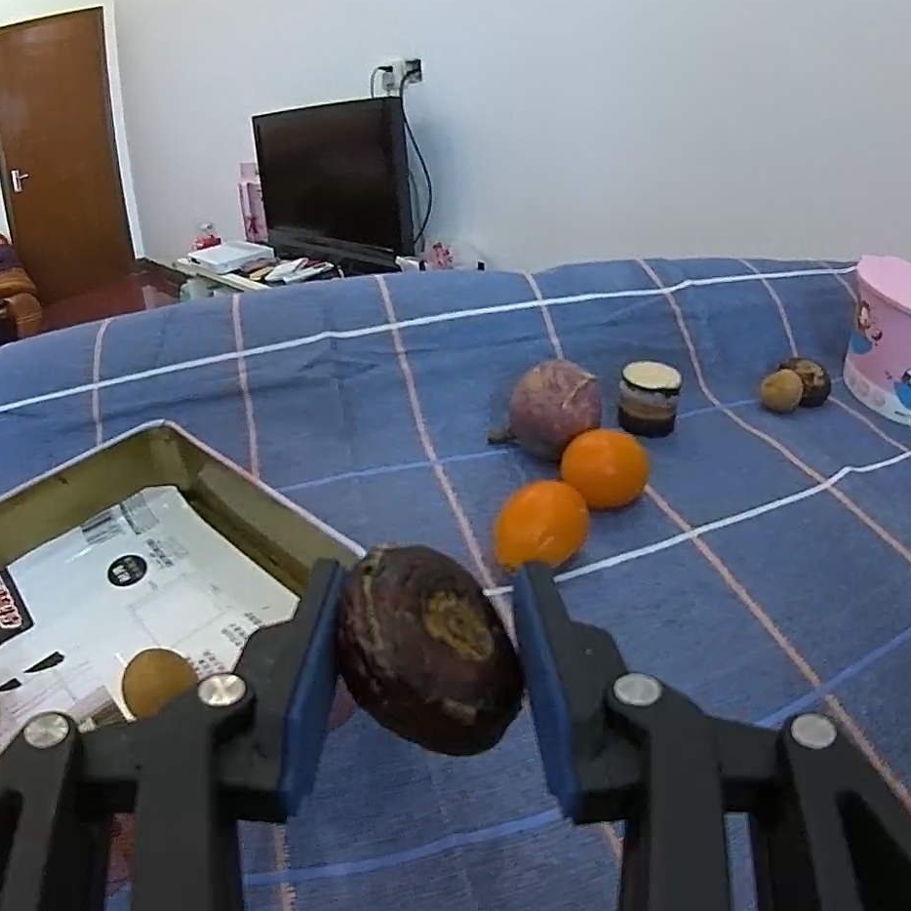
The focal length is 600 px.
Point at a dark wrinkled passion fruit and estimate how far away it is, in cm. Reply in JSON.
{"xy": [430, 653], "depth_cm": 9.6}
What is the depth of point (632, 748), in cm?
7.0
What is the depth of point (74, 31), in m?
2.880
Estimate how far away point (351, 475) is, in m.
0.292
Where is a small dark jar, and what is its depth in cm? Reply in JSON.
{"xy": [650, 400], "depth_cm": 30.2}
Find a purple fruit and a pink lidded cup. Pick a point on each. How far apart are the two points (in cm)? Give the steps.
Purple fruit: pixel (554, 395), depth ≈ 27.2 cm
Pink lidded cup: pixel (906, 336), depth ≈ 27.8 cm
Offset across the image ≈ 24.0 cm
Depth offset = 27.8 - 27.2 = 0.6 cm
Total distance = sqrt(offset across the image^2 + depth offset^2) = sqrt(24.0^2 + 0.6^2) = 24.0 cm
